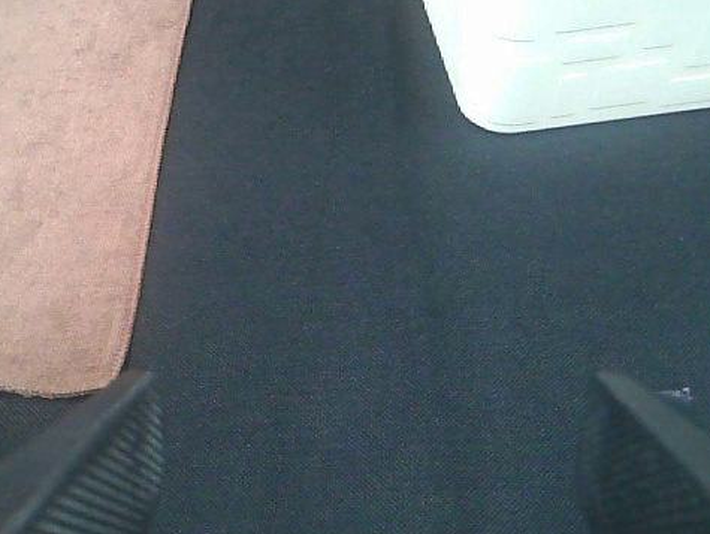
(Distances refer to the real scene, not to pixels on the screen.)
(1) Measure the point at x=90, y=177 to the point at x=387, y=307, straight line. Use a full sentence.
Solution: The direct distance between the point at x=90, y=177 and the point at x=387, y=307 works out to 8.1 in.
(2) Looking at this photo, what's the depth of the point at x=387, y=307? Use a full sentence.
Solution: From the lens, the point at x=387, y=307 is about 15.2 in away.
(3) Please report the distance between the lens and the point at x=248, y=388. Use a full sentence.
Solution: The camera is separated from the point at x=248, y=388 by 14.5 in.
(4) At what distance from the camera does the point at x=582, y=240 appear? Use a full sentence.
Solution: The range from the camera to the point at x=582, y=240 is 15.7 in.
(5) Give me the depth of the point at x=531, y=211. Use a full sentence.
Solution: Seen from the camera, the point at x=531, y=211 lies at a depth of 16.3 in.
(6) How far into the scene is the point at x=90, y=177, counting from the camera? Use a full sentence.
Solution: From the lens, the point at x=90, y=177 is about 18.0 in away.
